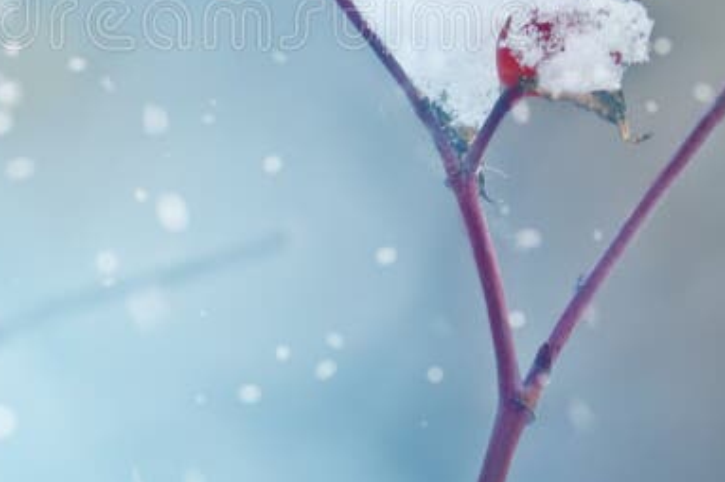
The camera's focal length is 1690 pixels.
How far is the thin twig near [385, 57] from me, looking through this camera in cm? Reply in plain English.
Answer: I'd estimate 17.7 centimeters.
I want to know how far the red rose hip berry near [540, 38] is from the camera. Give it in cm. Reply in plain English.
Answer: 18.0 centimeters, roughly.
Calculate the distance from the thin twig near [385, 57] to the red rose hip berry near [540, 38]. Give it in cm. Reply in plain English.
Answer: approx 1.7 centimeters
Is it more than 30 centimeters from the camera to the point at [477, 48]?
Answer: no
